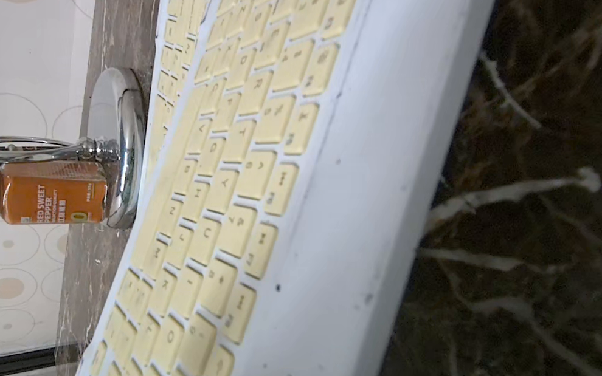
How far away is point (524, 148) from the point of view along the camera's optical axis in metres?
0.12

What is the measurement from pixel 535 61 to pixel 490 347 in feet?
0.23

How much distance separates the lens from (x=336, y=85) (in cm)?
11.1

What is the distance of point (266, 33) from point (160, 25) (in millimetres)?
172

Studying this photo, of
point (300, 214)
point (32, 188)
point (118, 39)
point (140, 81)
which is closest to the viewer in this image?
point (300, 214)

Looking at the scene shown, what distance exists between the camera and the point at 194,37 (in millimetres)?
244

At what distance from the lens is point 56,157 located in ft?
1.06

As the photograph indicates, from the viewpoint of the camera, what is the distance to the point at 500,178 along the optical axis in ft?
0.39

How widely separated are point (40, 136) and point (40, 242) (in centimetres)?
21.3

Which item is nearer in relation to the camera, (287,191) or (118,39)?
(287,191)

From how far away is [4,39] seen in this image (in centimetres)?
47.4

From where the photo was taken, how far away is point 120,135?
0.32 metres

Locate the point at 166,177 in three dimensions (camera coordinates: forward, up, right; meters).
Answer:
(0.175, 0.004, -0.060)

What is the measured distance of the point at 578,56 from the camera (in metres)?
0.11

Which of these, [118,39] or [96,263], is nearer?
[118,39]

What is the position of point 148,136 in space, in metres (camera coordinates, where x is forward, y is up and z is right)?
(0.309, 0.039, -0.122)

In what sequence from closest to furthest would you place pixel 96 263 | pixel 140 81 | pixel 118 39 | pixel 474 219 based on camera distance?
pixel 474 219
pixel 140 81
pixel 118 39
pixel 96 263

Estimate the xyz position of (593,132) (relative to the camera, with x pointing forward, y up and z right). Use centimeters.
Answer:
(10.6, 1.1, 6.1)

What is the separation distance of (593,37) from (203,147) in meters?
0.11

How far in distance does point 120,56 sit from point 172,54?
0.16 meters

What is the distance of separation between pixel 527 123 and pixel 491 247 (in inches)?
1.20

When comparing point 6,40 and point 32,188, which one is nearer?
point 32,188

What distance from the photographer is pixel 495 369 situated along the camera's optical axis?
0.12 m
